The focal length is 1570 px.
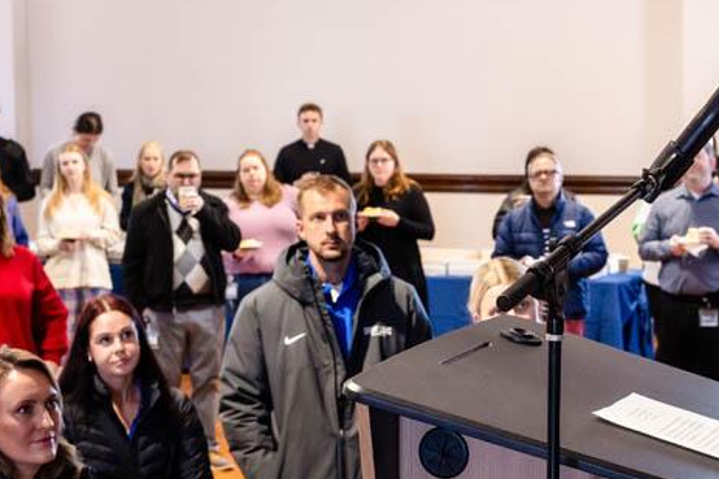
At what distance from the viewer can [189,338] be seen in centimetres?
773

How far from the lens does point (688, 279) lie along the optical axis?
751 centimetres

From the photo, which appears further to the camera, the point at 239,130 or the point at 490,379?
the point at 239,130

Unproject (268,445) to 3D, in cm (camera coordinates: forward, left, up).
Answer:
(420, 24, -55)

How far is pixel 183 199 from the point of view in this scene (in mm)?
7672

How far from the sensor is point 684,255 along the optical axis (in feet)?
24.6

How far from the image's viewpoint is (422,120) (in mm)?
11667

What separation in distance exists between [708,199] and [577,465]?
19.9 feet

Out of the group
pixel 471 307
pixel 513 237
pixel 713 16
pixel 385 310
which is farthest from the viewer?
pixel 713 16

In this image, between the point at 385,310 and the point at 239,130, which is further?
the point at 239,130

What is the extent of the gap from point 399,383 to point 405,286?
2.43 m

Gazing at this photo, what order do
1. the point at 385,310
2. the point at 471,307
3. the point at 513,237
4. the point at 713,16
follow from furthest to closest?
the point at 713,16 > the point at 513,237 > the point at 471,307 > the point at 385,310

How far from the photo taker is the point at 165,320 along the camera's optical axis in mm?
7638

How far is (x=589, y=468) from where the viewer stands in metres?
1.80

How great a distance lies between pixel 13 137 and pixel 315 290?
846cm

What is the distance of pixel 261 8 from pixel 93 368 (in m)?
7.91

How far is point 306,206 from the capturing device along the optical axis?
4246mm

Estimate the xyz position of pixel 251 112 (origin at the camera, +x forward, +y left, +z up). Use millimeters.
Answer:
(12051, 820, 971)

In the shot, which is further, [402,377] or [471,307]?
[471,307]

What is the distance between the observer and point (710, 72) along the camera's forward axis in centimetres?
1079

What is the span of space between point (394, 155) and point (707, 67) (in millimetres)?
2657

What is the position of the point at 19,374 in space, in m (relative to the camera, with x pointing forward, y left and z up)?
(3.32, 0.71, -0.28)

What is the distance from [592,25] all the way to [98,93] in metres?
3.92
